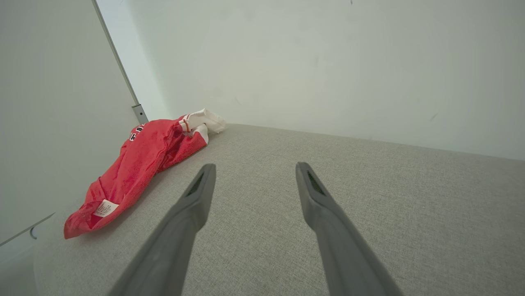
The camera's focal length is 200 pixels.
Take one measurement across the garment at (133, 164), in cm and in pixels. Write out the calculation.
Real size ~ 29.7 cm
Edge pixels: (65, 221), (204, 108)
Apparent size = sqrt((204 - 65)**2 + (221 - 108)**2) = 179 px
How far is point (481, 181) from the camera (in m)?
0.21
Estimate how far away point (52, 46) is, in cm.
69.4
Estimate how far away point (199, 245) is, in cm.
22.0
